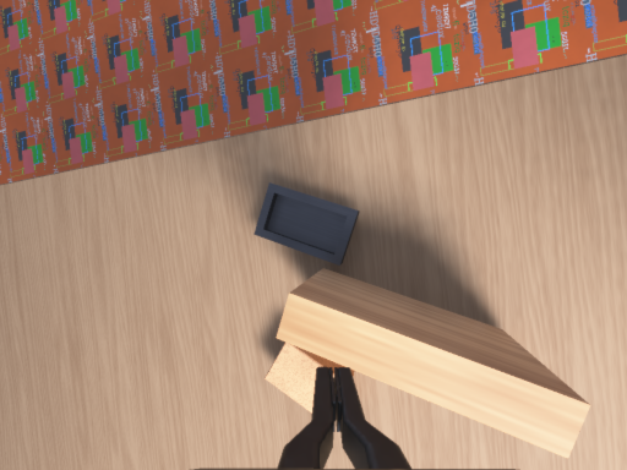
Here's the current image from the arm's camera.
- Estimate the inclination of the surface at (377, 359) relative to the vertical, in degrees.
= 90
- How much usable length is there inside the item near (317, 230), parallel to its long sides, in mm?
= 65
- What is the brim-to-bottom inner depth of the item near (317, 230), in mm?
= 9
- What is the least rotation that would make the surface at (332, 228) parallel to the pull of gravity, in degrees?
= 90
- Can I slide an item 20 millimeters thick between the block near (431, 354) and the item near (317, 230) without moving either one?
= Nope
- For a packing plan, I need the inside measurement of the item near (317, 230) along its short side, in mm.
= 33
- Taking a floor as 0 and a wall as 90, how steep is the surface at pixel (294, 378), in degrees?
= 0
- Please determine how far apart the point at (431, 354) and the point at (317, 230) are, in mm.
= 131
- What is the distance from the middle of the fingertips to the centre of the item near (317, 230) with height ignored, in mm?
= 78
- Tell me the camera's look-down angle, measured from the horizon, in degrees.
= 76
